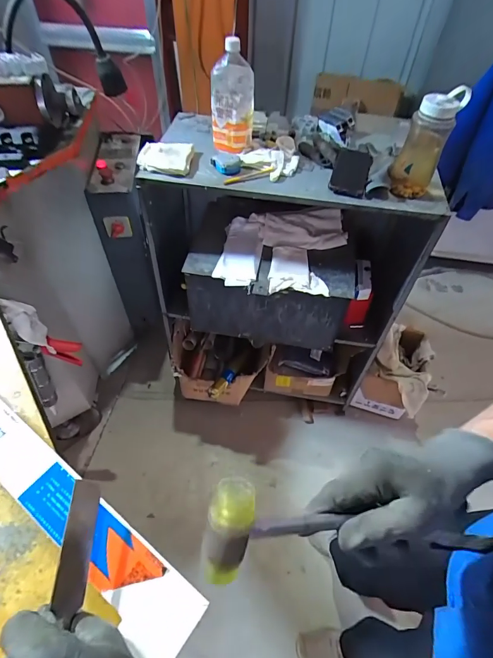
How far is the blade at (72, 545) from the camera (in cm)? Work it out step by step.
Endpoints: (91, 481), (62, 626)
Real span ≈ 12.2 cm
Apparent span = √((91 - 62)² + (626 - 481)²) = 148 px
Focal length ≈ 370 px
Depth = focal length × real span / apparent span = 370 × 12.2 / 148 = 30.5 cm
